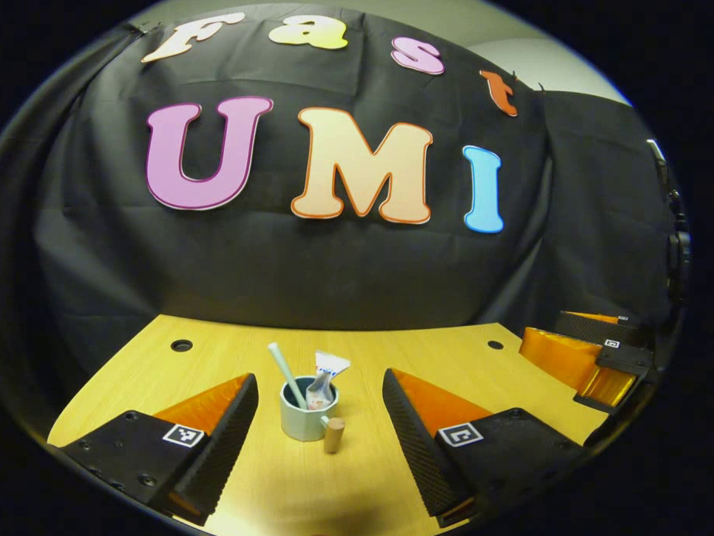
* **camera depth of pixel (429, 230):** 604 mm
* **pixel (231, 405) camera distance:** 88 mm
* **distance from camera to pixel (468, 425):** 71 mm
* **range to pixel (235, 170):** 431 mm
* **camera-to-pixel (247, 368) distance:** 375 mm
